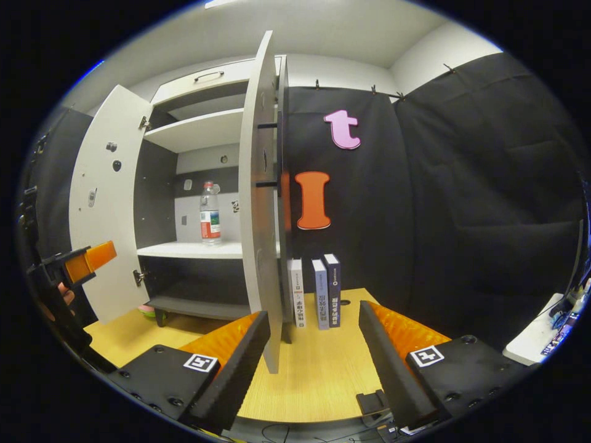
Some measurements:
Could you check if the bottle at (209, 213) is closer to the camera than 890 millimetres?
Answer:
yes
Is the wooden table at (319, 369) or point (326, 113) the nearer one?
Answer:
the wooden table at (319, 369)
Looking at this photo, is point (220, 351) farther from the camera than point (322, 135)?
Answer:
no
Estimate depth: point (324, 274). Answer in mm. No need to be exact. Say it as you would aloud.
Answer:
five hundred seventy-four millimetres
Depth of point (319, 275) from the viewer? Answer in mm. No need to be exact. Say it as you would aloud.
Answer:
five hundred seventy-three millimetres
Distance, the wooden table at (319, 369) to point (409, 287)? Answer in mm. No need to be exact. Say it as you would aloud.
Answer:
seven hundred seventy-eight millimetres
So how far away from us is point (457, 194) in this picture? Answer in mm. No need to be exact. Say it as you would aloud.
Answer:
six hundred fifty-four millimetres
